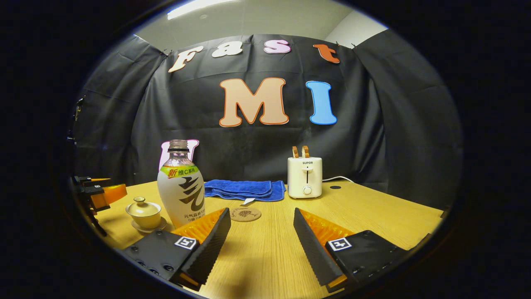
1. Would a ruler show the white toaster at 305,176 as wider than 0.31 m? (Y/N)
N
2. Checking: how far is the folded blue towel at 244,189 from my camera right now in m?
0.567 m
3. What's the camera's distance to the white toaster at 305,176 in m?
0.444 m
